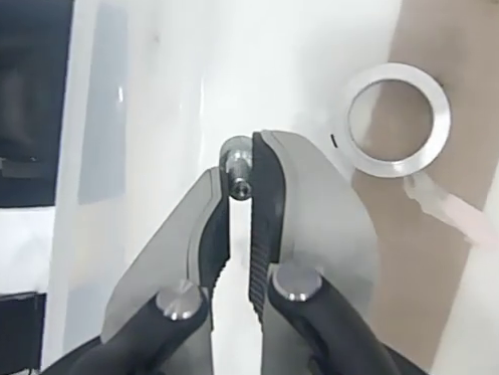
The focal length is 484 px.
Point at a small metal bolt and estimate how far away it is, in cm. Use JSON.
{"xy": [234, 158], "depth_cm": 12.8}
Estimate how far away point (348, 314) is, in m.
0.084
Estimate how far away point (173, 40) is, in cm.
23.7
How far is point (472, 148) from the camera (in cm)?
21.6
